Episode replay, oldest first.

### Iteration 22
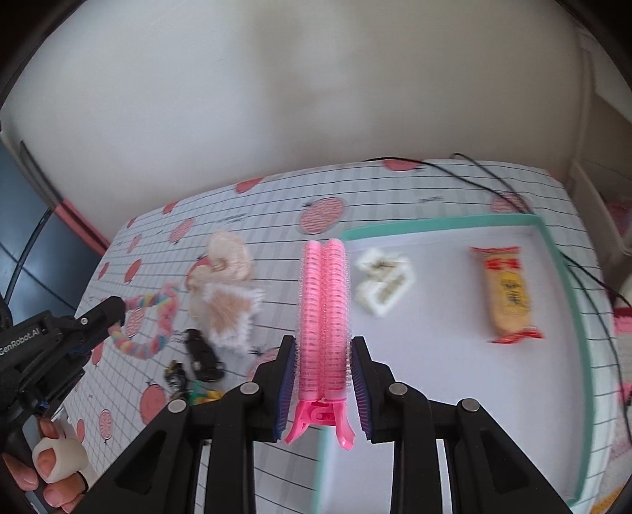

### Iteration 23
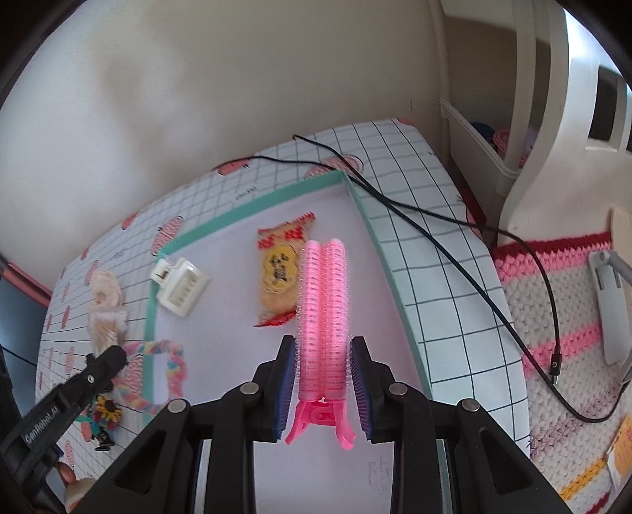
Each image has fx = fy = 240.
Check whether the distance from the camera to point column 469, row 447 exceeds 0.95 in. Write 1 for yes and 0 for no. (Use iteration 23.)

1

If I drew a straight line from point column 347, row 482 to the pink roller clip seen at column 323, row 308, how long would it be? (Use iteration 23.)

4.8 in

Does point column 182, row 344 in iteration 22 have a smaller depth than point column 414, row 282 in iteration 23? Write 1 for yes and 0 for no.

0

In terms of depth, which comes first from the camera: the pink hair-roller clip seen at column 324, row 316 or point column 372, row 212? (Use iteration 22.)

The pink hair-roller clip seen at column 324, row 316

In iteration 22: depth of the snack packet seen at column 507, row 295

6.2 in

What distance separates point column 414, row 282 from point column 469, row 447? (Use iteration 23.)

5.5 in

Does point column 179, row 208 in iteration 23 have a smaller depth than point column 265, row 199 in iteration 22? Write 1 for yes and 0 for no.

1

